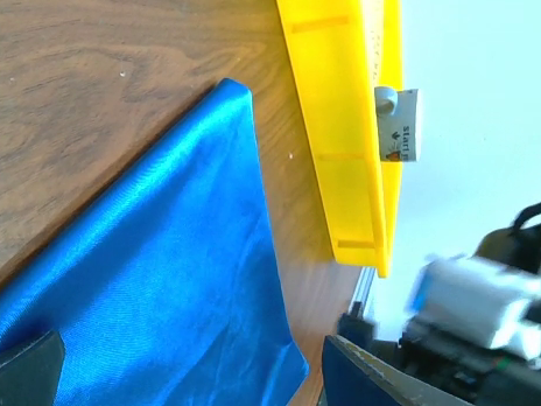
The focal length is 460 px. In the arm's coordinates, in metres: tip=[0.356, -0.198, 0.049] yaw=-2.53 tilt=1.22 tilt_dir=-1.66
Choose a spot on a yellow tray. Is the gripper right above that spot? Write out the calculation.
Yellow tray: at (321, 15)
Where the gripper would land: (90, 332)
Offset right in the picture ~ 0.198 m
Offset up in the picture ~ 0.197 m
Picture right, in the arm's axes = (cos(yaw), sin(yaw)) = (cos(-2.53), sin(-2.53)) = (-0.819, -0.574)
Picture up, in the arm's axes = (-sin(yaw), cos(yaw)) = (0.574, -0.819)
Move = offset right * picture right + offset up * picture up = 0.198 * (-0.819, -0.574) + 0.197 * (0.574, -0.819) = (-0.049, -0.275) m
New position = tip + move = (0.356, -0.198) + (-0.049, -0.275) = (0.307, -0.473) m
Length of the move = sqrt((-0.049)**2 + (-0.275)**2) = 0.279 m
Lined up (within 0.02 m)? 0.279 >= 0.02, so no
